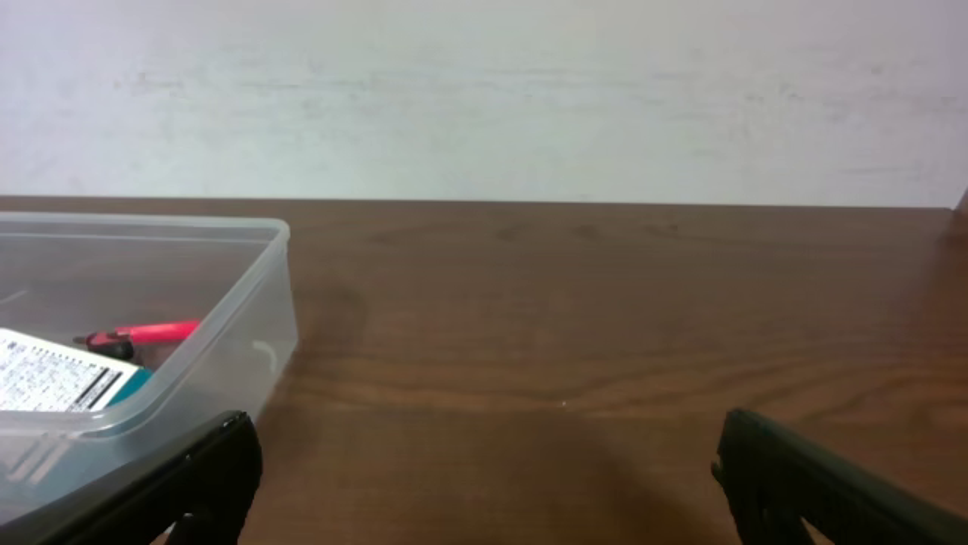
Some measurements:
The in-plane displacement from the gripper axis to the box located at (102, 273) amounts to 12in left and 3in down.
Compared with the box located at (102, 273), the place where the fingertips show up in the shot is lower.
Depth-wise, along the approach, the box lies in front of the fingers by 10in.
